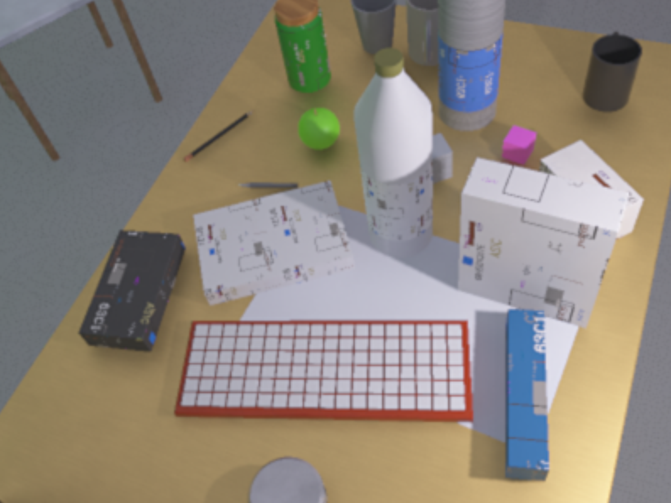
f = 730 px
| viewer distance to the bottle at (470, 31) | 96.4 cm |
| the can at (288, 498) camera depth | 79.3 cm |
| lens-to-pixel (550, 277) distance | 85.2 cm |
